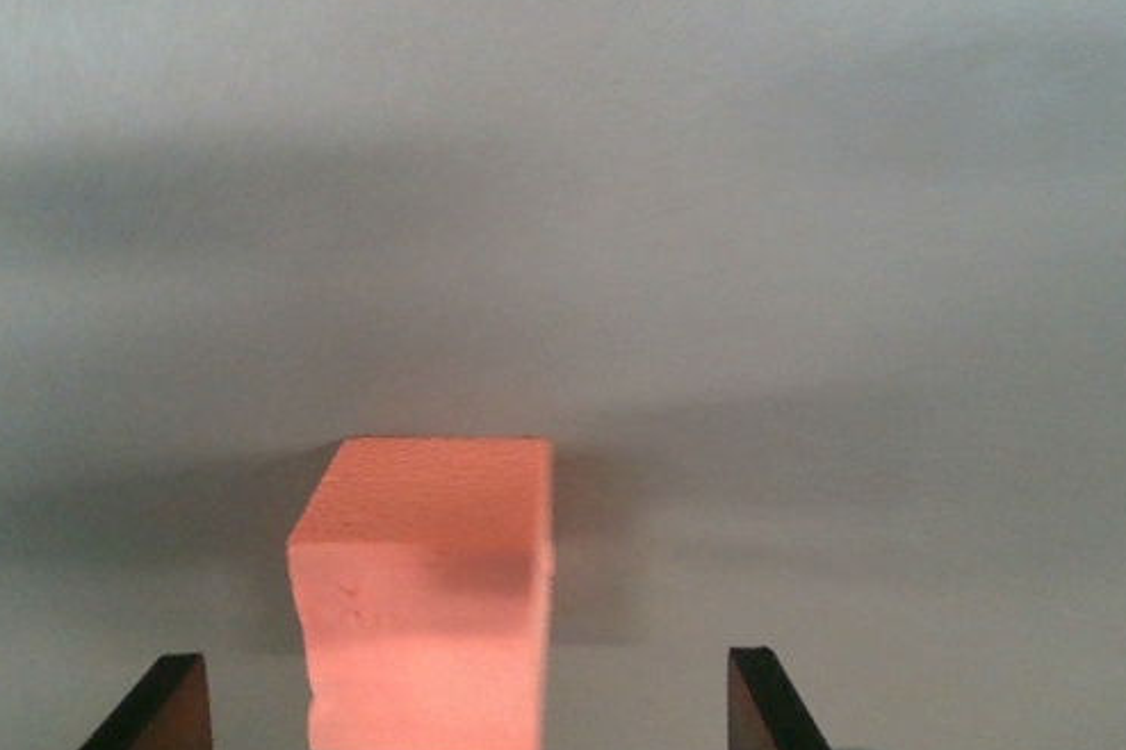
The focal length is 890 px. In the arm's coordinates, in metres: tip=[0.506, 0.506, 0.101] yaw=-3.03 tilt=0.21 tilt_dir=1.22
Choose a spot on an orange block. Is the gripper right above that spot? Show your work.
Orange block: pixel (422, 536)
Going straight down, the gripper lands at: (492, 561)
Error right in the image ≈ -0.017 m
Error up in the image ≈ 0.003 m
Image right, in the arm's axes = (cos(yaw), sin(yaw)) = (cos(-3.03), sin(-3.03)) = (-0.994, -0.111)
Image up, in the arm's axes = (-sin(yaw), cos(yaw)) = (0.111, -0.994)
Move = error right · image right + error up · image up = -0.017 · (-0.994, -0.111) + 0.003 · (0.111, -0.994) = (0.017, -0.001) m
New position = tip + move = (0.506, 0.506) + (0.017, -0.001) = (0.523, 0.505) m
Distance to move = √(0.017² + (-0.001)²) = 0.017 m
Lined up (within 0.02 m)? 0.017 < 0.02, so yes
